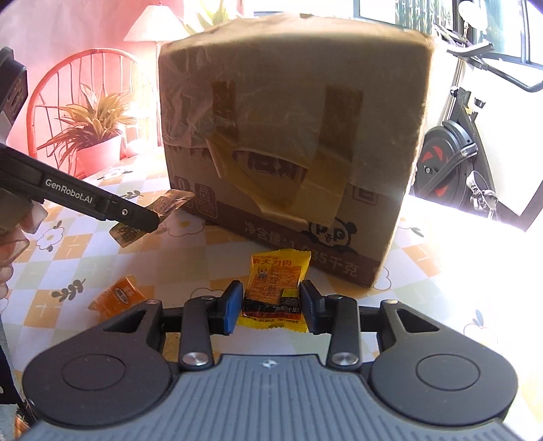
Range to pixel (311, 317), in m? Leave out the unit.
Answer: 0.10
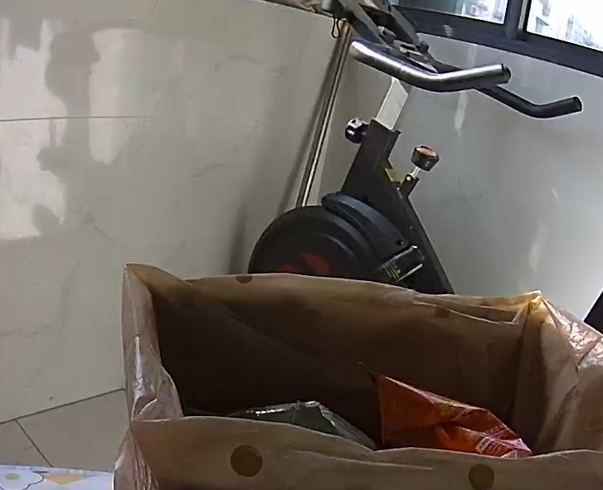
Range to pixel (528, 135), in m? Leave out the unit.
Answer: 1.33
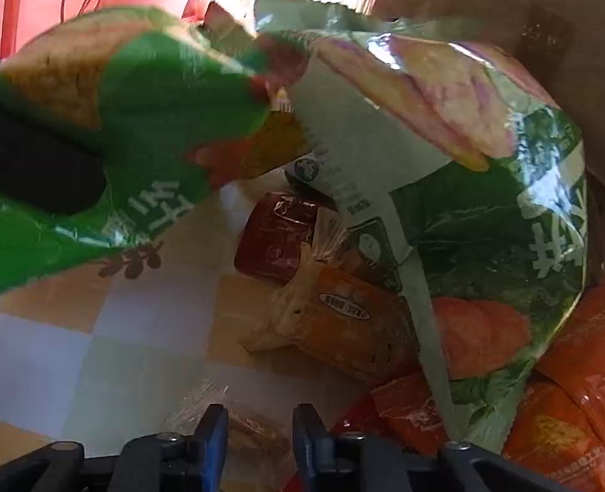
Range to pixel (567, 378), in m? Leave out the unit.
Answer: 0.15
